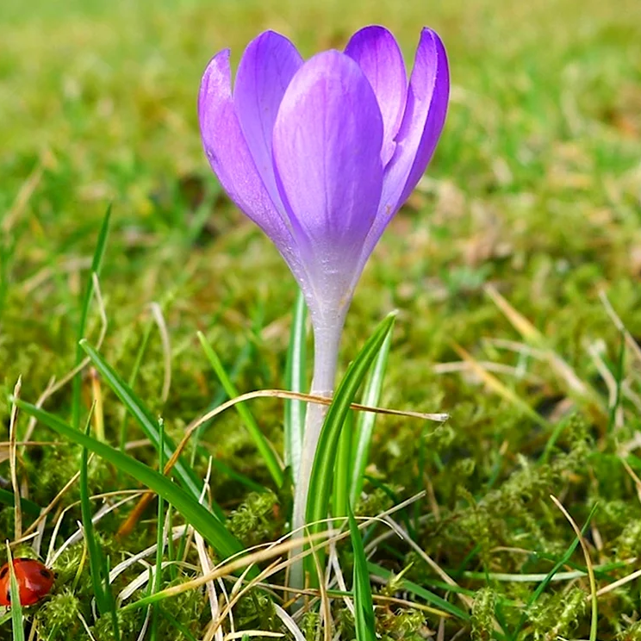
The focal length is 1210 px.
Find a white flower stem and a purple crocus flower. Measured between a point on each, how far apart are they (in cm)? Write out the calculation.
White flower stem: pixel (314, 415), depth ~ 15.6 cm
Purple crocus flower: pixel (321, 163), depth ~ 13.8 cm
Offset in the image plane ~ 3.0 cm
Depth offset = 15.6 - 13.8 = 1.8 cm
Straight-line distance = sqrt(offset in the image plane**2 + depth offset**2) = sqrt(3.0**2 + 1.8**2) = 3.5 cm
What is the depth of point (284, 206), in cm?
14.6
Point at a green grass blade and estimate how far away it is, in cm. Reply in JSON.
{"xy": [148, 481], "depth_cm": 14.6}
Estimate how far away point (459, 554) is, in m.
0.18
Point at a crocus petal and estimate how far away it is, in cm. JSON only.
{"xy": [329, 166], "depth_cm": 13.8}
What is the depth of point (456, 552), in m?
0.18
